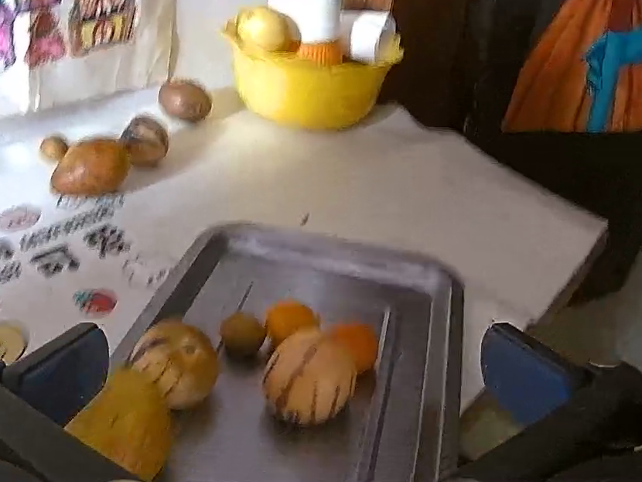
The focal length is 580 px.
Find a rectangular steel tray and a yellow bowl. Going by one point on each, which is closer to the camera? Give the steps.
Rectangular steel tray: at (397, 432), depth ≈ 31.2 cm
Yellow bowl: at (289, 90), depth ≈ 61.2 cm
Comparison: 31.2 < 61.2
Answer: rectangular steel tray
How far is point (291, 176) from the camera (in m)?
0.572
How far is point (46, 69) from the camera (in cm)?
54.4
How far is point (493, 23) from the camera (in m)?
0.873
